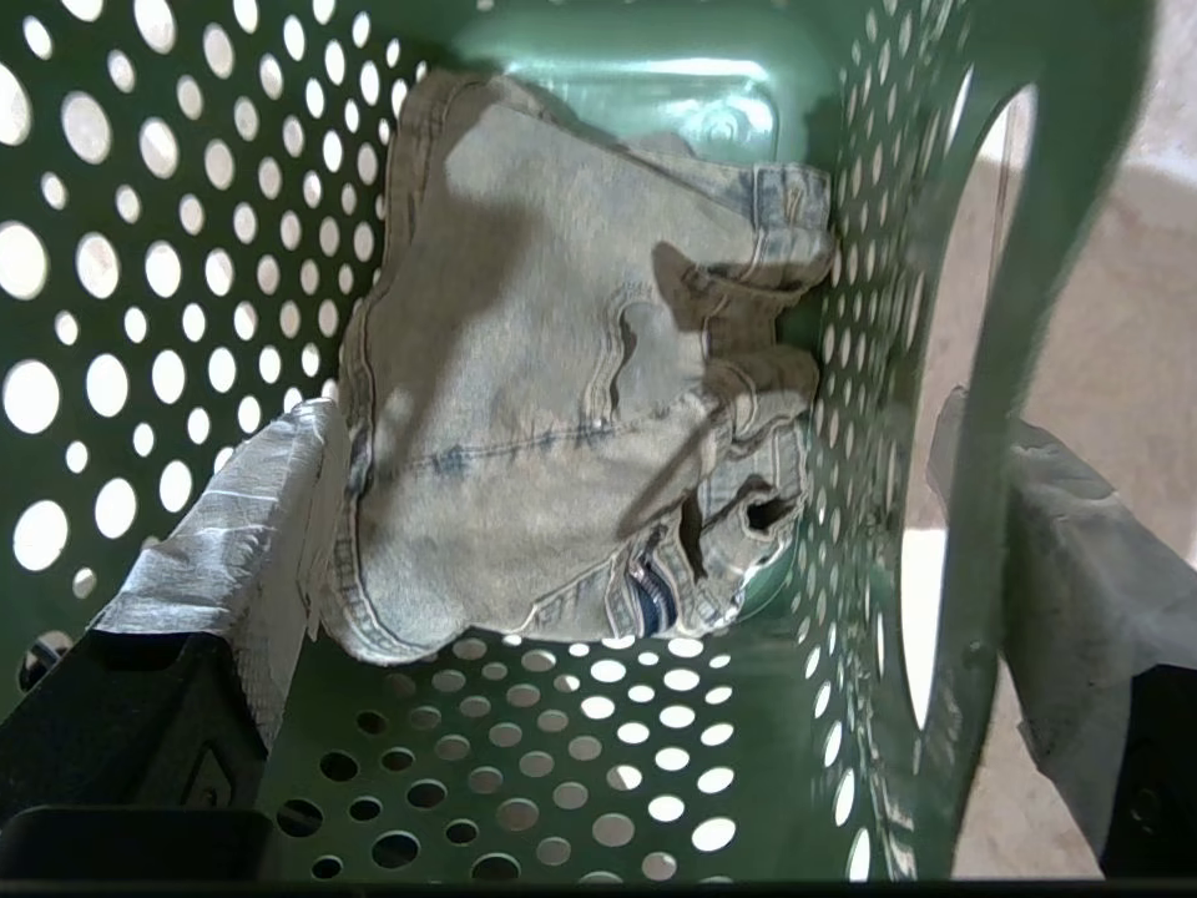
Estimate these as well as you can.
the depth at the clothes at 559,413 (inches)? Close to 14.2 inches.
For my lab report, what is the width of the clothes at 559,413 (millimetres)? 221 millimetres or so.
